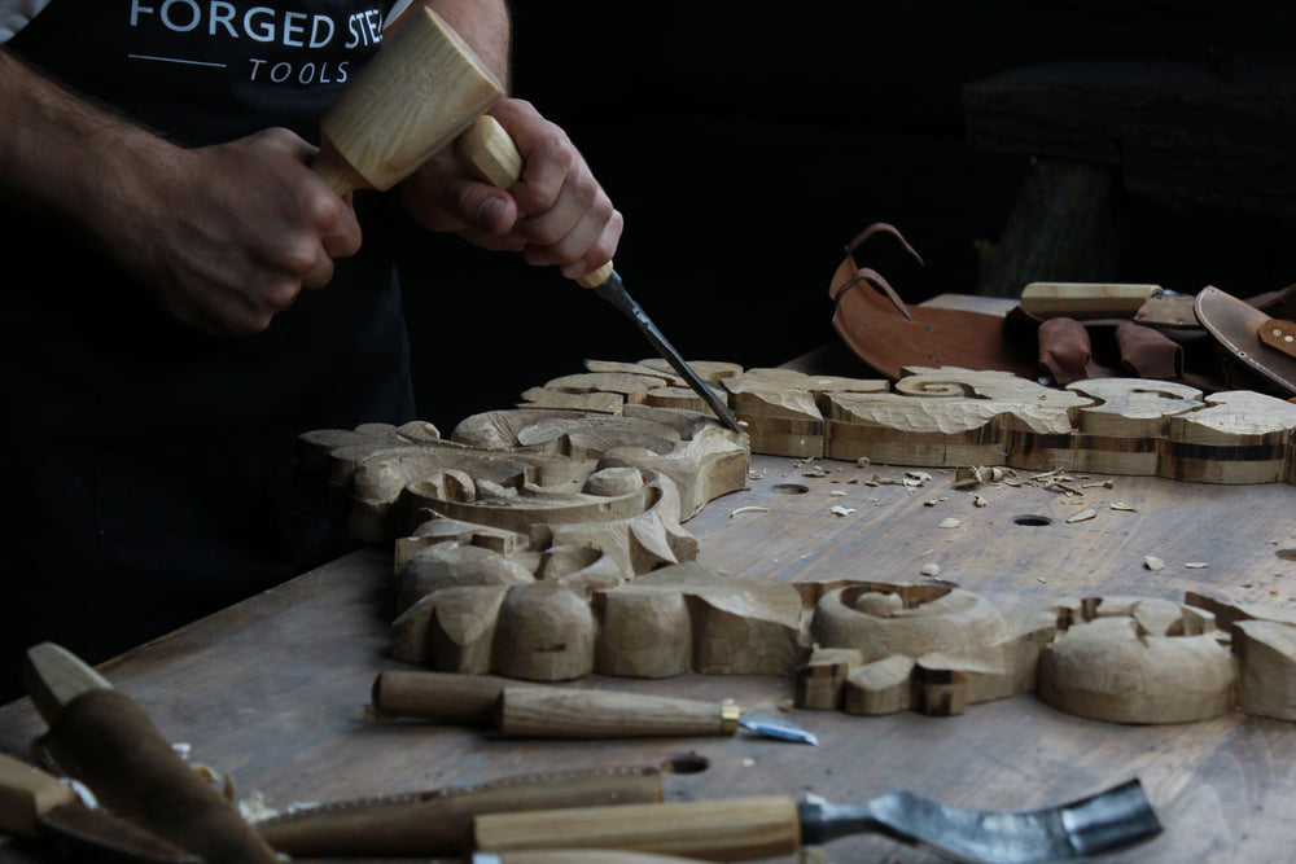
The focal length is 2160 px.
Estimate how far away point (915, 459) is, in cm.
146.0
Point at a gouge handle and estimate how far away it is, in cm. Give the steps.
Location: (608, 715)
Opposite edges: (499, 710), (738, 718)
Size in pixels = sqrt((738 - 499)**2 + (718 - 710)**2) = 239 px
Actual size ~ 11.5 cm
Distance = focal length * actual size / size in pixels = 2160 * 11.5 / 239 = 103.9 cm
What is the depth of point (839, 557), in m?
1.27
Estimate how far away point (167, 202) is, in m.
1.29
